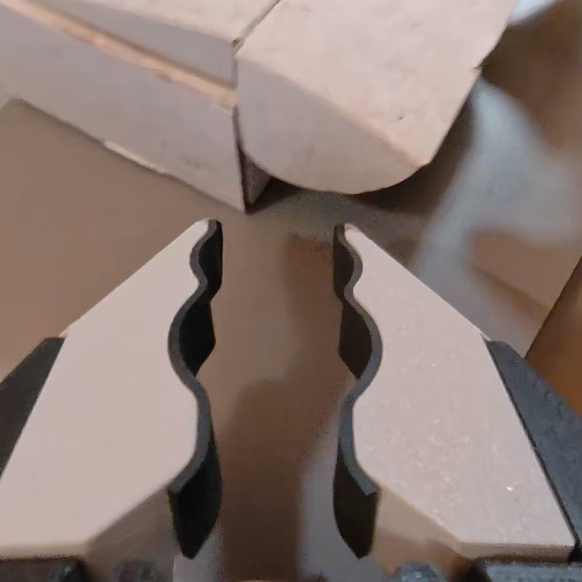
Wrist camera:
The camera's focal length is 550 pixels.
[request] Is the spot at <205, 81> or is the spot at <436, 222> the farther one from the camera?
[reply] spot at <436, 222>
[request] what depth is the spot at <79, 258> at
Use meters. Just the number.
[reply] 0.180
[request] The spot at <123, 37> is how far from the camera? Use meters. Just the number.
[reply] 0.144
[request] What's farther from the viewpoint: the spot at <402, 323> or the spot at <355, 495>?
[reply] spot at <402, 323>
[request] Report the depth value at the spot at <228, 311>. Use meters. Just the number.
[reply] 0.174
[request] Checking: how far is the spot at <355, 495> from the spot at <123, 37>? Use meters. Just the number.
[reply] 0.130
